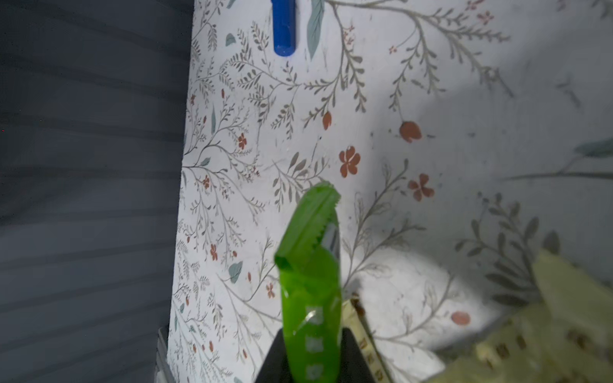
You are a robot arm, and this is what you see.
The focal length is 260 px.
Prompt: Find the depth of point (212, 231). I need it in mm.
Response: 295 mm

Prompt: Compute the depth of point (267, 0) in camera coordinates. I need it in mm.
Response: 211 mm

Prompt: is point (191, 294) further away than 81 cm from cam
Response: no

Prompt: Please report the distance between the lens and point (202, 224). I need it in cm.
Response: 31.3 cm

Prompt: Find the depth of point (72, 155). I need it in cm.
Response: 33.8 cm

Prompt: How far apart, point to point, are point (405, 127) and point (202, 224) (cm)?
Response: 26.2 cm

